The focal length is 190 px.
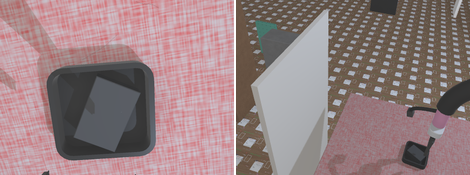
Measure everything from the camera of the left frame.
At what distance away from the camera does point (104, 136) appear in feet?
0.67

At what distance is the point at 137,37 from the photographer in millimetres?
205

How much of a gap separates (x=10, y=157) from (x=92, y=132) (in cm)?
11.5

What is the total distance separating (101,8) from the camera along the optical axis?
19.7cm

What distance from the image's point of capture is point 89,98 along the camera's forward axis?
0.634ft

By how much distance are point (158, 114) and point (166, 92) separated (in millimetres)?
27

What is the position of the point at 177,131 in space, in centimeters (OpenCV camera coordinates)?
(7.1, 5.1, 23.0)

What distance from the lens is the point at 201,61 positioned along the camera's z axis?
213 millimetres

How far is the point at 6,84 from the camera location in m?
0.21

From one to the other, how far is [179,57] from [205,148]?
113mm

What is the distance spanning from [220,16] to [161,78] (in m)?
0.09

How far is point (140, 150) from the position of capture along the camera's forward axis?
0.21 m

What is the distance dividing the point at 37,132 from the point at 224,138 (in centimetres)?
21.9

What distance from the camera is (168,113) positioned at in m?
0.23

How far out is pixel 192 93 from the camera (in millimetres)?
221

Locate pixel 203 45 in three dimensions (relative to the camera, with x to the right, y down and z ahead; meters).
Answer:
(0.090, -0.045, 0.209)

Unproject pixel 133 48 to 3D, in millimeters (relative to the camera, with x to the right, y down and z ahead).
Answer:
(17, -42, 207)
